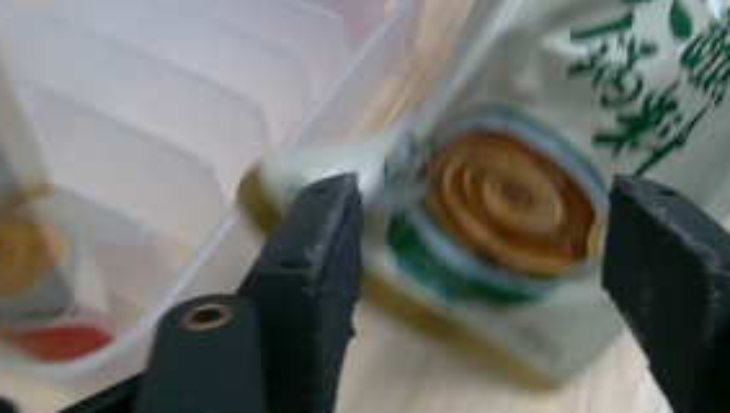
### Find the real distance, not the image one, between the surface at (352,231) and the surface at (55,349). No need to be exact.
Looks like 125 millimetres.

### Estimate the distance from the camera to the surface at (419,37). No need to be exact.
That's 291 millimetres.

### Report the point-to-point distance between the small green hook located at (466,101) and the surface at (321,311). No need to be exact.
I don't see the small green hook anywhere in the frame.

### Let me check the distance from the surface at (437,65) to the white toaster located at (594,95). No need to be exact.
No white toaster in view, so I can't say.

